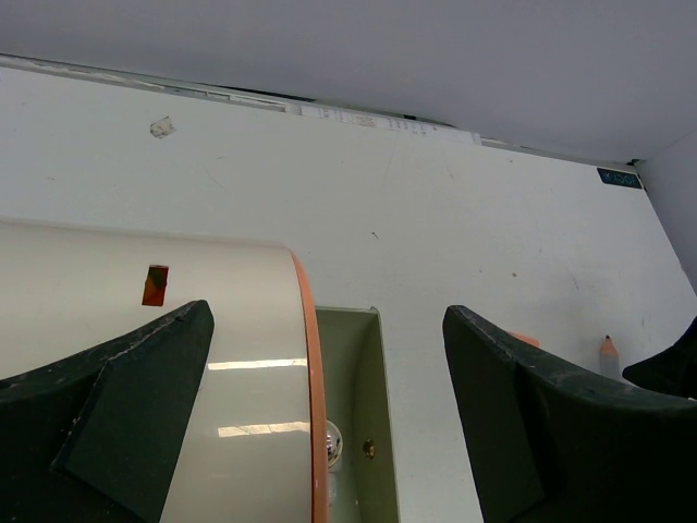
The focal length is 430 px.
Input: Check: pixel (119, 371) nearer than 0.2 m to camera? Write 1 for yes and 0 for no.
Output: 1
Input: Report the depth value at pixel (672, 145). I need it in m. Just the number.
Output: 0.796
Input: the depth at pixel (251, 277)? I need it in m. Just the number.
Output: 0.170
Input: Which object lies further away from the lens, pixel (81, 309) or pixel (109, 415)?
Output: pixel (81, 309)
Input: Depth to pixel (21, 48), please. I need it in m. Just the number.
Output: 0.445
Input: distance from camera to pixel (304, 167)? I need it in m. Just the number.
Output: 0.515
